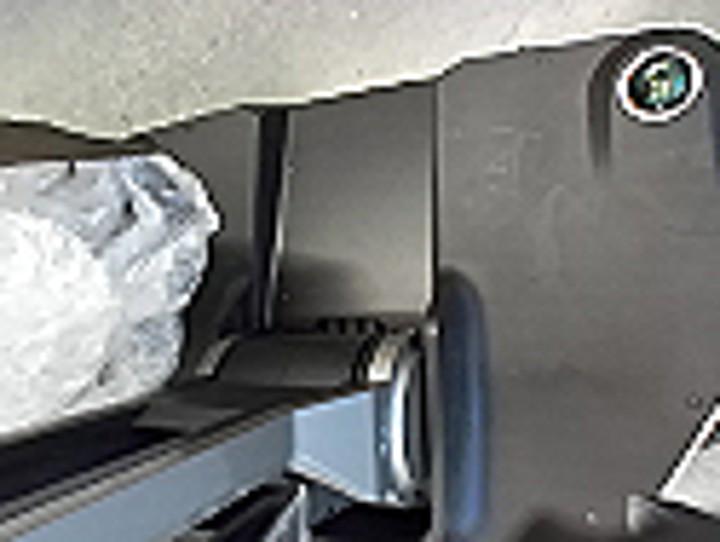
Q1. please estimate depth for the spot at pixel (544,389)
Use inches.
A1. 14.8 in

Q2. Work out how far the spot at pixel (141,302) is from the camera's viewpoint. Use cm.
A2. 40.0 cm

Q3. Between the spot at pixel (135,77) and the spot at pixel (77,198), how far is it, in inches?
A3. 28.1 in

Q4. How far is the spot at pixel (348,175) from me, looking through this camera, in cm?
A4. 53.1 cm

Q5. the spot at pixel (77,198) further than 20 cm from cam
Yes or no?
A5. Yes

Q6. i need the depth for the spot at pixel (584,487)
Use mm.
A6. 355 mm

